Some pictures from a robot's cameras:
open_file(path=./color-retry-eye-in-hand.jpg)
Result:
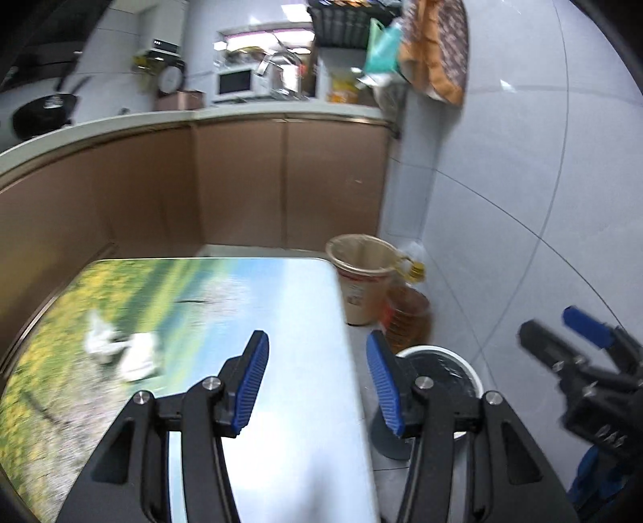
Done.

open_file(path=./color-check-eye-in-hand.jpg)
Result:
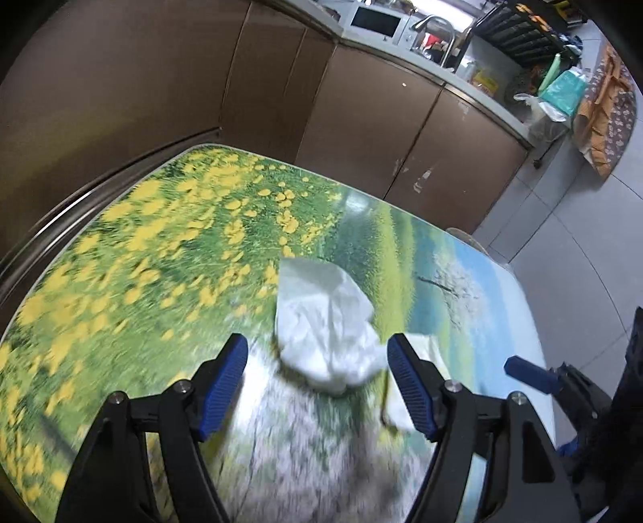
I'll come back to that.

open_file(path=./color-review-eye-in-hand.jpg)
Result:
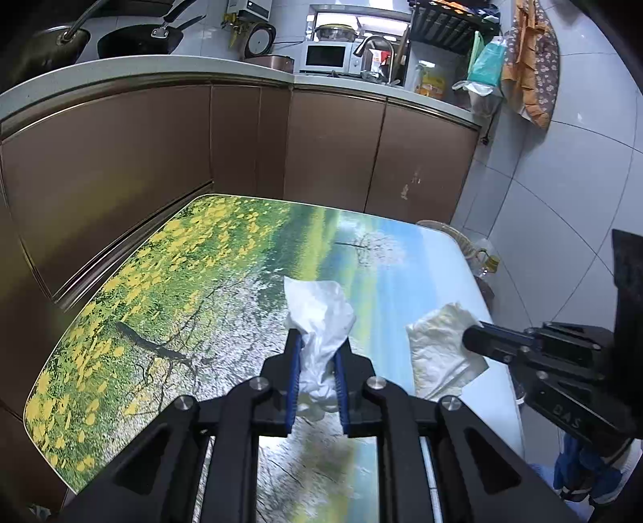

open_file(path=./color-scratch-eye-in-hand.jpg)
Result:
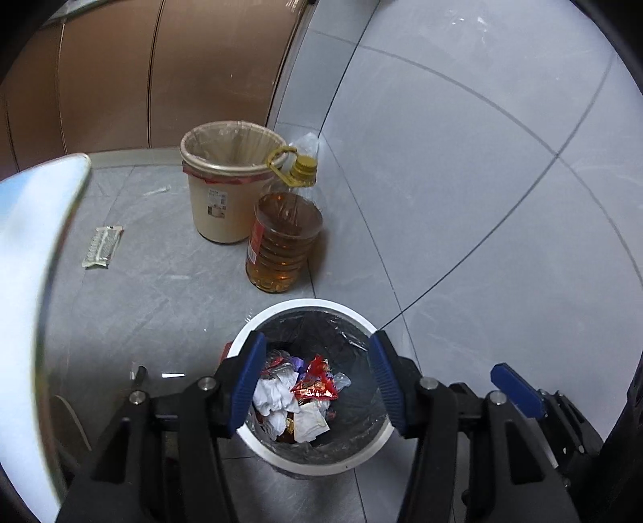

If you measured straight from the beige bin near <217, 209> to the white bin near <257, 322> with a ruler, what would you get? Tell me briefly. Looks like 14.4 in.
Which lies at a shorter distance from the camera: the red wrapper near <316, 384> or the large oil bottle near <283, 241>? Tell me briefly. the red wrapper
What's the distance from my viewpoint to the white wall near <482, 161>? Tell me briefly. The white wall near <482, 161> sits about 8.4 in away.
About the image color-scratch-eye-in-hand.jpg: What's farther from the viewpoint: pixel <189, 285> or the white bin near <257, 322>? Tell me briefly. Looks like pixel <189, 285>.
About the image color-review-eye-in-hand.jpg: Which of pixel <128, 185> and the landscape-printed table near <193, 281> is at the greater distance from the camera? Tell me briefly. I'd go with pixel <128, 185>.
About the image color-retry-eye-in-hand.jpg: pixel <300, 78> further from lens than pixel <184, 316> yes
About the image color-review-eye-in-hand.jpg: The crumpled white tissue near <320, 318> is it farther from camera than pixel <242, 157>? no
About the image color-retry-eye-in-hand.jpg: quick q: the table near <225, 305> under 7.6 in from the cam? no
